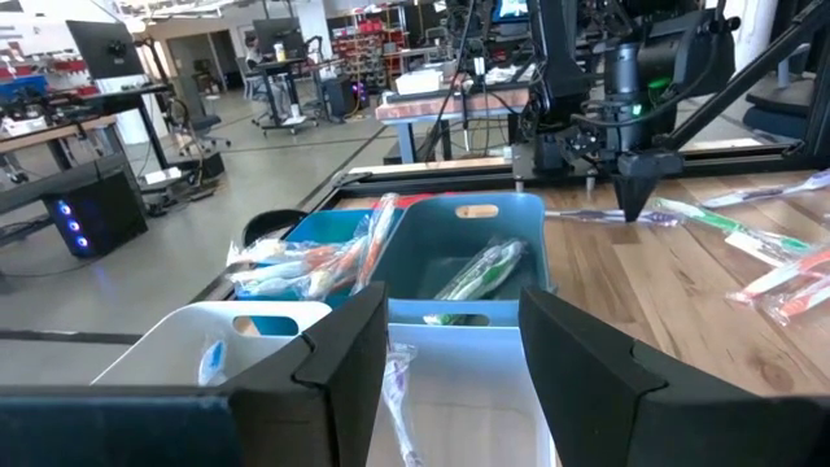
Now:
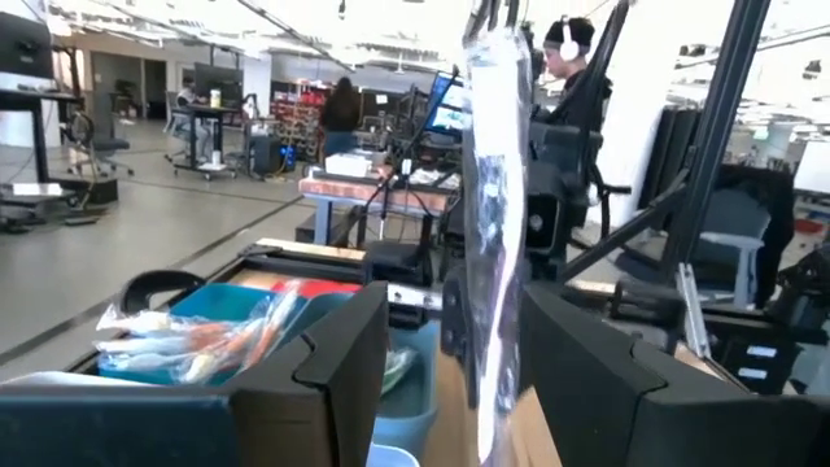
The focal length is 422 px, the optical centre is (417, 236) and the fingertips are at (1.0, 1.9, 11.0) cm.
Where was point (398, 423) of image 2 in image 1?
[516, 303]
